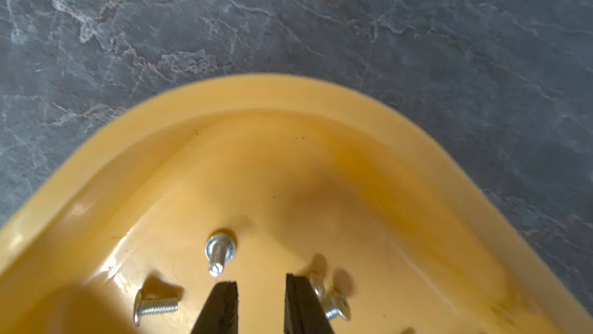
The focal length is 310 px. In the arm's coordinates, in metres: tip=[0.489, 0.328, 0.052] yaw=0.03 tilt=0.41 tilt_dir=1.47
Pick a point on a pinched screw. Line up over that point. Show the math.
Pinched screw: at (220, 246)
Going straight down, the gripper lands at: (259, 260)
Offset right in the picture ≈ -0.016 m
Offset up in the picture ≈ 0.006 m
Picture right, in the arm's axes = (cos(yaw), sin(yaw)) = (cos(0.03), sin(0.03)) = (1.000, 0.030)
Picture up, in the arm's axes = (-sin(yaw), cos(yaw)) = (-0.030, 1.000)
Move = offset right × picture right + offset up × picture up = -0.016 × (1.000, 0.030) + 0.006 × (-0.030, 1.000) = (-0.016, 0.006) m
Target = tip + move = (0.489, 0.328) + (-0.016, 0.006) = (0.473, 0.334) m
Distance to move = √((-0.016)² + 0.006²) = 0.017 m
Lined up to begin with (within 0.02 m)? 0.017 < 0.02, so yes
